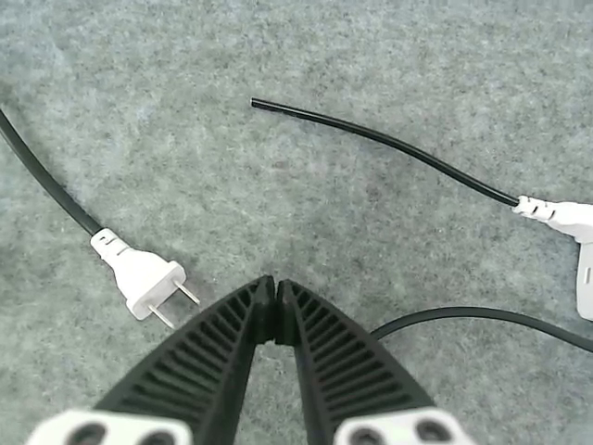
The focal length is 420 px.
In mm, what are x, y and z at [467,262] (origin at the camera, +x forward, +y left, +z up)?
(187, -77, -19)

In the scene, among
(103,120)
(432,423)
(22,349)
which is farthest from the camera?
(103,120)

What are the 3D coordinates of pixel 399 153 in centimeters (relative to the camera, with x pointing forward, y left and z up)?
(19.9, -5.1, 3.1)

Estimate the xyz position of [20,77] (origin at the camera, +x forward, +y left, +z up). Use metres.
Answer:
(0.194, 0.126, 0.065)

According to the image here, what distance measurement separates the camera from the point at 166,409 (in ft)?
0.266

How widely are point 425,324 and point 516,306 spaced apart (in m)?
0.042

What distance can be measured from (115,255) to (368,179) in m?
0.114

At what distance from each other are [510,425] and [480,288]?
0.055 m

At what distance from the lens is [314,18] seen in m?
0.217

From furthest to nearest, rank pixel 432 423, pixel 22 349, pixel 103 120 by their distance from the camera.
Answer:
pixel 103 120, pixel 22 349, pixel 432 423

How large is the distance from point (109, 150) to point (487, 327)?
0.595 feet

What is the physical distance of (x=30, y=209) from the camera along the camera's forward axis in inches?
7.00

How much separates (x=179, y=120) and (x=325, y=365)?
0.140 m

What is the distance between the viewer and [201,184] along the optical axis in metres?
0.187

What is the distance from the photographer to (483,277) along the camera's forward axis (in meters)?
0.185

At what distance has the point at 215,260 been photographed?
0.584ft

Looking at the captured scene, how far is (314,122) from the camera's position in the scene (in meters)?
0.200

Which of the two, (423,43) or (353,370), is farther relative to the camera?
(423,43)

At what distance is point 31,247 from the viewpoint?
17.4 cm

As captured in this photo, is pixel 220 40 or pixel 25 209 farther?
pixel 220 40

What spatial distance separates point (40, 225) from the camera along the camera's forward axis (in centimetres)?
17.6

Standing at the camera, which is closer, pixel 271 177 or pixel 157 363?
pixel 157 363

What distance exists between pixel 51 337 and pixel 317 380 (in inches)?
4.93
